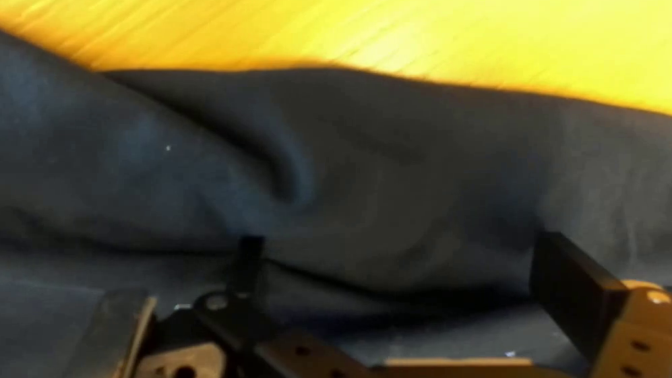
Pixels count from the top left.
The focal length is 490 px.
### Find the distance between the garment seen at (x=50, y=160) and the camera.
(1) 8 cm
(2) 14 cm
2

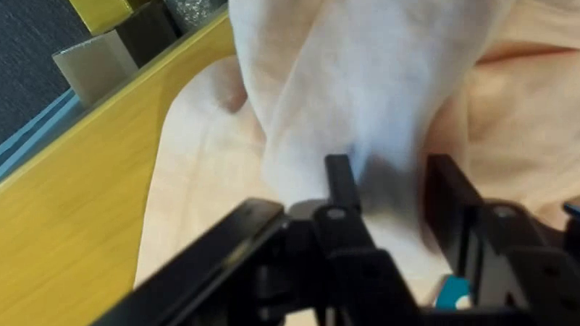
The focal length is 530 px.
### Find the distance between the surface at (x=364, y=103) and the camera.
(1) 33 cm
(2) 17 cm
2

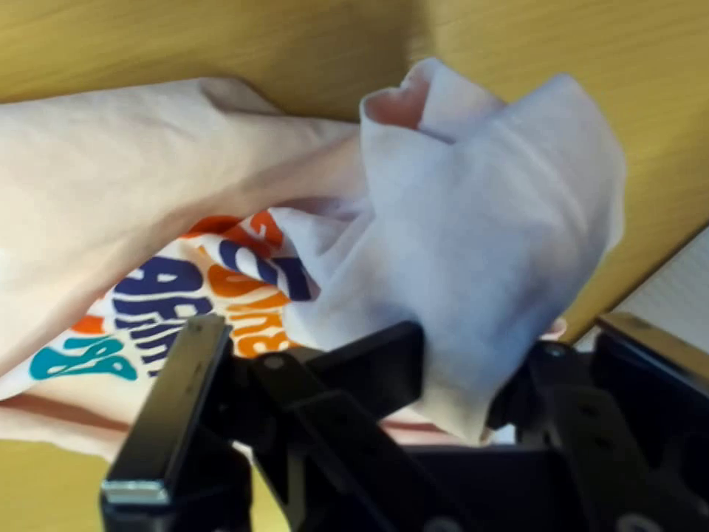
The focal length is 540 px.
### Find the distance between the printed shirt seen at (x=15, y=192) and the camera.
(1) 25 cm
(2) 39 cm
1

